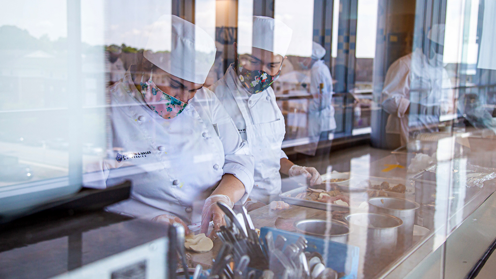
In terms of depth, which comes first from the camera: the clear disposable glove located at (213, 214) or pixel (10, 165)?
The clear disposable glove located at (213, 214) is closer to the camera.
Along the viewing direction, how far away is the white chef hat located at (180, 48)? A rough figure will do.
Looks like 194 cm.
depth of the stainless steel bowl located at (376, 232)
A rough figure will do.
Looks like 163 cm.
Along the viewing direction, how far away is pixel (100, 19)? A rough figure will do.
Maybe 291 cm.
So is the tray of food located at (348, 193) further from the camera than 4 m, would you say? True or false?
false
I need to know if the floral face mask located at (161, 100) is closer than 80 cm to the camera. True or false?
false
